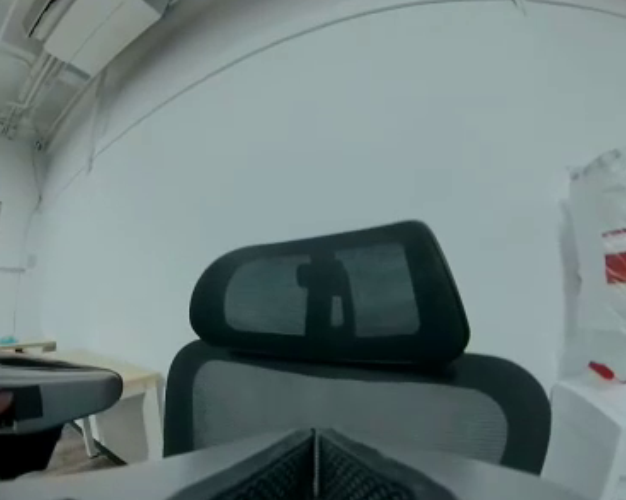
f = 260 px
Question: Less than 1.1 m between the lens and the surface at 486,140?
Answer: Yes.

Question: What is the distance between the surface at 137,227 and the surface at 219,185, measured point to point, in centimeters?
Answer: 53.6

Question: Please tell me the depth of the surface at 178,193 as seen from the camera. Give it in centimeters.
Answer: 102.1

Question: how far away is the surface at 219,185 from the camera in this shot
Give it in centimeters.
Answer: 93.0

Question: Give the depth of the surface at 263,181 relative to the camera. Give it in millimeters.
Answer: 848

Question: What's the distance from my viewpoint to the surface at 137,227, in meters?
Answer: 1.113

